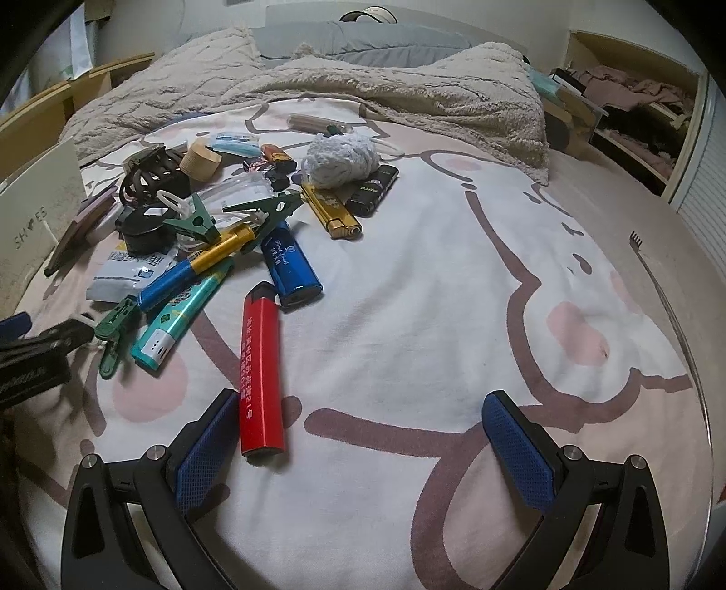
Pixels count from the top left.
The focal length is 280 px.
Going from the bottom of the image toward the top, which do you get to later: the blue lighter or the white pompom?
the white pompom
Rejecting the object shown lower in the frame, which of the blue lighter or the white pompom would be chosen?
the white pompom
